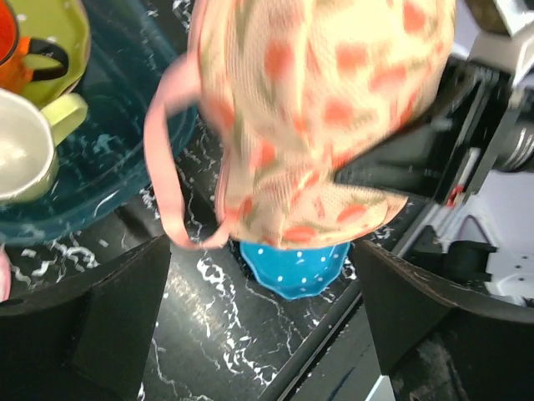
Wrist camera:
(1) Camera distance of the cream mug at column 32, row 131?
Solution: I'd estimate 0.246 meters.
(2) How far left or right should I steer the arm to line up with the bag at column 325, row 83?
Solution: About 0.036 meters to the right, I think.
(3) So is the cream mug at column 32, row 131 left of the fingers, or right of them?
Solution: Left for the cream mug at column 32, row 131.
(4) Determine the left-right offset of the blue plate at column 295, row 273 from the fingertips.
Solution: Probably 0.042 meters to the right.
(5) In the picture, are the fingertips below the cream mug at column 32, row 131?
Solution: Yes.
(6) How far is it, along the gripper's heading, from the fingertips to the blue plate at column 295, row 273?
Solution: About 0.152 meters, forward only.
